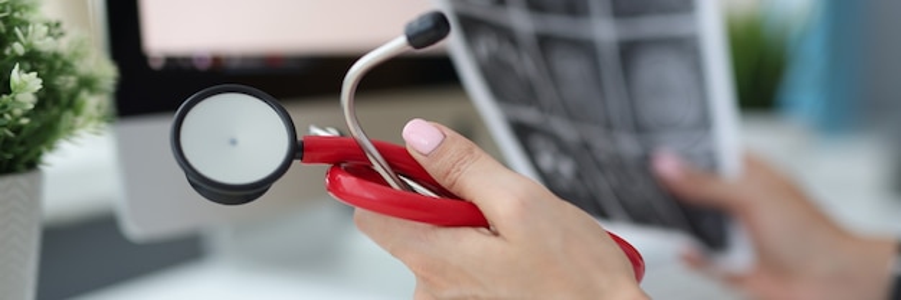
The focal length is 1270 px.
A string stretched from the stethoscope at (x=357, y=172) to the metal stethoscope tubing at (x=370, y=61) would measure 44 millimeters.
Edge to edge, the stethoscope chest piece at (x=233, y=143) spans 45 millimeters.
